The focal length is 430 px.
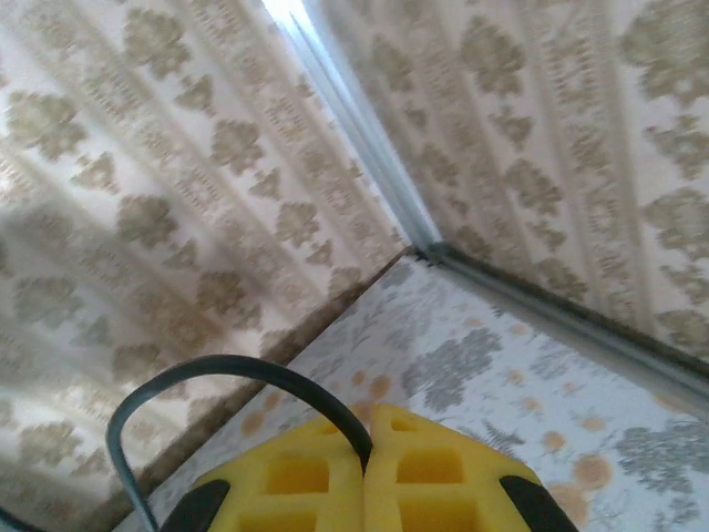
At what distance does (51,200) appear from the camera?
45.9cm

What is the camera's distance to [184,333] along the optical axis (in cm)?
58.3

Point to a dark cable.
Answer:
(222, 371)

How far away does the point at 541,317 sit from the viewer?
0.505 meters

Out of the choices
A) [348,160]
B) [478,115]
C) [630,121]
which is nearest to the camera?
[630,121]

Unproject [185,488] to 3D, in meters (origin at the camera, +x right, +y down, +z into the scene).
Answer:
(-0.239, 0.308, 0.593)

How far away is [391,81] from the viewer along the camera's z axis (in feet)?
1.560

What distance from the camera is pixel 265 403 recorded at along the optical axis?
62.8 cm

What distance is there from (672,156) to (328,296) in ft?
1.605

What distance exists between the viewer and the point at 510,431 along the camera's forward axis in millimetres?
429

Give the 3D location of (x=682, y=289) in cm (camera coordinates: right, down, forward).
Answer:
(27.1, 2.0, 35.6)

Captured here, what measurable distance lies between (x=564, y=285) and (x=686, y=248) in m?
0.185

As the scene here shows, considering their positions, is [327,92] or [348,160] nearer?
[327,92]

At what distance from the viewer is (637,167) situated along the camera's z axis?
1.004 feet

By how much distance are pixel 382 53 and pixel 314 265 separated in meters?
0.311

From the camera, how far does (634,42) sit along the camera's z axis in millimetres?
247

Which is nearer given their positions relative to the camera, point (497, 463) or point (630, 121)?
point (497, 463)

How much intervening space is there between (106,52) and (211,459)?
0.523 metres
